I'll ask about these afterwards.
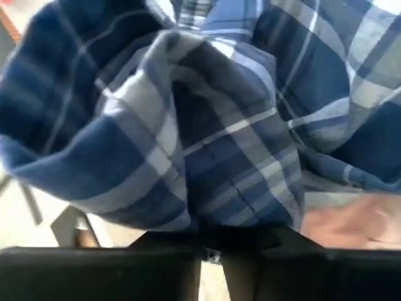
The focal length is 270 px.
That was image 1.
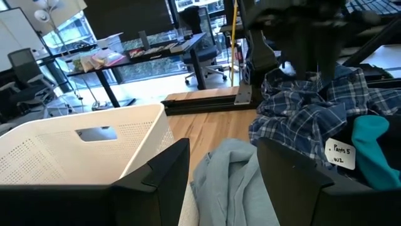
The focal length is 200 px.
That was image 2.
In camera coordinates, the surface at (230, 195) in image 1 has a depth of 80mm.
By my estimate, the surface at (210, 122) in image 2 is 622mm from the camera.
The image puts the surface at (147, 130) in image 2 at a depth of 288mm.
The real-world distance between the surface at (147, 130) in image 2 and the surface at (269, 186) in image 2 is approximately 225mm.
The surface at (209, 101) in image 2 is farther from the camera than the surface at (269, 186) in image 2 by 625mm.
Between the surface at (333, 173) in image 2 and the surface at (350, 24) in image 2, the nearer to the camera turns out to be the surface at (333, 173) in image 2.
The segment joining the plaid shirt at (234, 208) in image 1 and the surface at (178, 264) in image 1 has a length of 43mm.
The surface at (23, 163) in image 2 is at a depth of 337mm.
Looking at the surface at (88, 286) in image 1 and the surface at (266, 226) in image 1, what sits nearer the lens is the surface at (88, 286) in image 1.
